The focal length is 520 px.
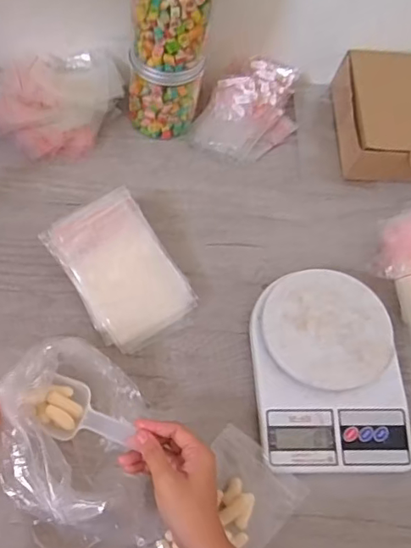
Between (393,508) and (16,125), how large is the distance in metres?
0.61

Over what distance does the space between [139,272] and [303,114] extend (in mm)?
350

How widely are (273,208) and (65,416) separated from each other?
36.9 centimetres

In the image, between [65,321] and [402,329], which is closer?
[65,321]

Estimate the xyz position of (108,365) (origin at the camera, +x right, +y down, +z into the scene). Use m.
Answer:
(-0.098, 0.092, 0.500)

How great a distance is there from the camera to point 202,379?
1.875ft

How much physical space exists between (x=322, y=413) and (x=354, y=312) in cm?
12.0

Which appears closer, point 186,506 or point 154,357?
point 186,506

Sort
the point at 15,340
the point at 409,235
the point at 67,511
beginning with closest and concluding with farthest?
the point at 67,511
the point at 15,340
the point at 409,235

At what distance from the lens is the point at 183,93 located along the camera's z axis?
661 millimetres

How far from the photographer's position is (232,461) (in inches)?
20.22

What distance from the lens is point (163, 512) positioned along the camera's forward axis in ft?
1.35

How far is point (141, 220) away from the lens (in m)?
0.59

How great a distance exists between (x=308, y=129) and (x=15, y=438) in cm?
56.5

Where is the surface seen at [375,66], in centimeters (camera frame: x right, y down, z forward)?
(20.0, -24.8, 71.1)

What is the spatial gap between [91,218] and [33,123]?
6.83 inches

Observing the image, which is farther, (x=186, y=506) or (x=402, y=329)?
(x=402, y=329)

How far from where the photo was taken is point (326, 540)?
508 millimetres

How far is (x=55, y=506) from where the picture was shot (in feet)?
1.32

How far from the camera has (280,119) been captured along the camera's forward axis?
0.74 meters

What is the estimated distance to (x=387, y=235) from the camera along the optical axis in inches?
25.60

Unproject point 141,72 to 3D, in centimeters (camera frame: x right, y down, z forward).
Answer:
(-8.1, -23.8, 64.8)

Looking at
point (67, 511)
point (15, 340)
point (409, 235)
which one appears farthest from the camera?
point (409, 235)
